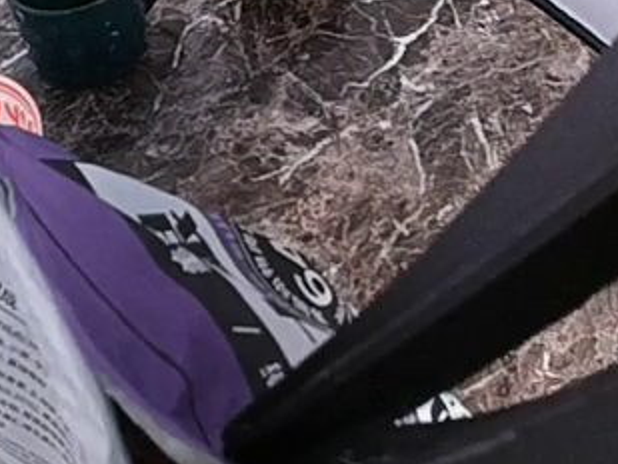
the spot at (469, 63) camera depth: 49 centimetres.
camera proximity the spot at (355, 33) vs the spot at (599, 463): The spot at (599, 463).
farther one between the spot at (47, 67) and the spot at (465, 271): The spot at (47, 67).
spatial distance the spot at (599, 463) to the spot at (355, 33): 48 centimetres.
measured depth of the spot at (383, 349): 7 centimetres.
lens-to-spot at (481, 395) distance: 38 centimetres.
